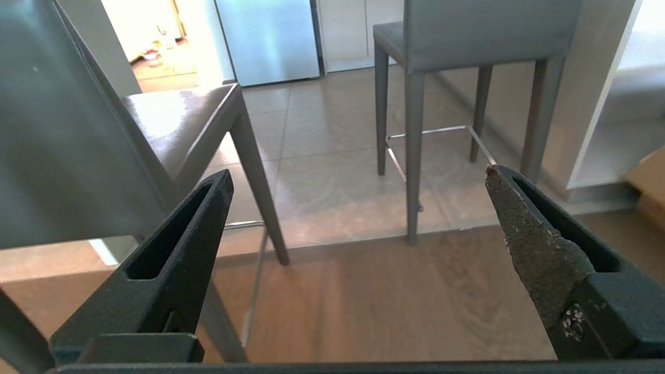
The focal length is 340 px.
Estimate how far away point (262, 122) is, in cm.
192.4
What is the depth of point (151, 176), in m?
0.36
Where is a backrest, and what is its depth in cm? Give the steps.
Location: (463, 32)
Edge pixels: (404, 35), (572, 35)
Size in the image = 572 − 404 = 168 px
True size ≈ 36.4 cm
Depth = focal length × true size / size in the image = 340 × 36.4 / 168 = 73.7 cm
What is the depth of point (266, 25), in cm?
220.8
